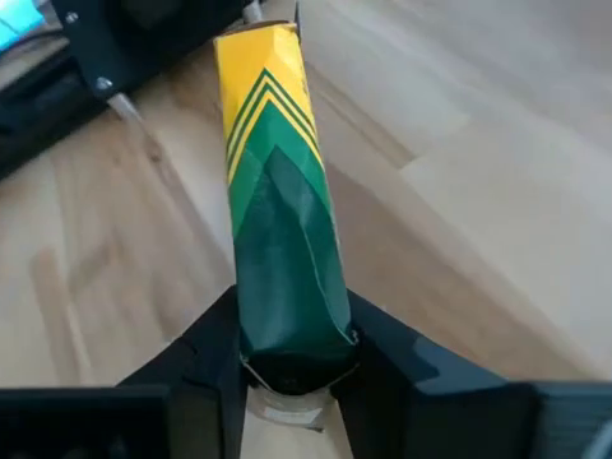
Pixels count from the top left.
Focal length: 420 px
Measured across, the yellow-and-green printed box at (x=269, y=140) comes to 0.02 m.
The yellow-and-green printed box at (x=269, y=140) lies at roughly 0.09 m from the camera.
